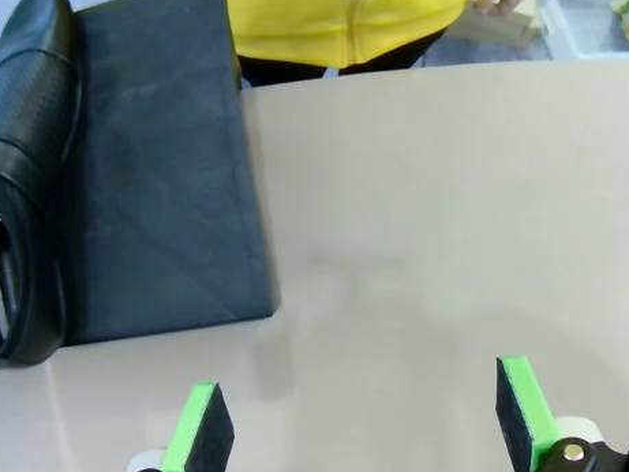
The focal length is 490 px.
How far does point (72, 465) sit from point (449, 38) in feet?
4.952

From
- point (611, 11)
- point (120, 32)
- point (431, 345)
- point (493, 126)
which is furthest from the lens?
point (611, 11)

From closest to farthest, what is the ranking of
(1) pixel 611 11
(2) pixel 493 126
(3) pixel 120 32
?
(3) pixel 120 32, (2) pixel 493 126, (1) pixel 611 11

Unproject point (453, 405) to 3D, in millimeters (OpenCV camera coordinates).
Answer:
(114, 142, 385)

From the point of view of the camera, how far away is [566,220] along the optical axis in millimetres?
412

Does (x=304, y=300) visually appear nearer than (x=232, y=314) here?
No

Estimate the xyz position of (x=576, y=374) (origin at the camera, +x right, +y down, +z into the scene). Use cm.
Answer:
(23.1, 12.4, 38.6)

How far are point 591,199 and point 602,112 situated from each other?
98 millimetres

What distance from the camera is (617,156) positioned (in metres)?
0.422

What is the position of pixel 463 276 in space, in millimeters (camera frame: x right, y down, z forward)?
(125, 34, 405)

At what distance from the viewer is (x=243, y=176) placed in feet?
1.112

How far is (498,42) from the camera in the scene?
1.415 metres

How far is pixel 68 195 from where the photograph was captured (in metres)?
0.337

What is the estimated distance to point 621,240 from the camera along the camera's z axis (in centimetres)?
40.7

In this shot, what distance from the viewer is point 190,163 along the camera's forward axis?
0.337 m

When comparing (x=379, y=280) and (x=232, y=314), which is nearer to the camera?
(x=232, y=314)

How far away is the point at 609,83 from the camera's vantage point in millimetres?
437

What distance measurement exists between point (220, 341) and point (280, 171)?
15.3 centimetres

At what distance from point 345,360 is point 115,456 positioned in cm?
22.2

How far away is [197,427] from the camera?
0.356 ft

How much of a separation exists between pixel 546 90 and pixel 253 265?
1.078ft

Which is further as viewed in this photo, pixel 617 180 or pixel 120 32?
pixel 617 180

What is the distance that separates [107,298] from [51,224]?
77mm
